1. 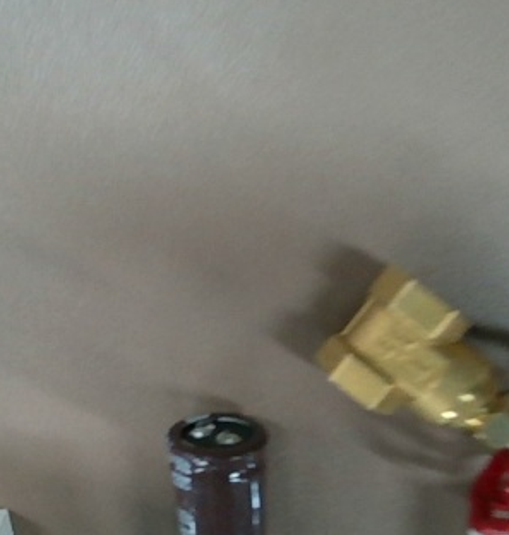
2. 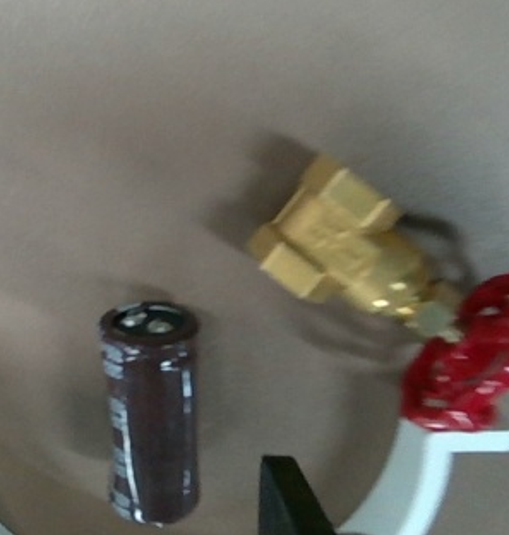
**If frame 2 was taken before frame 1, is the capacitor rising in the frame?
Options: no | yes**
no

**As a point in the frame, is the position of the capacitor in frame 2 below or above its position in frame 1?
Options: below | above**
above

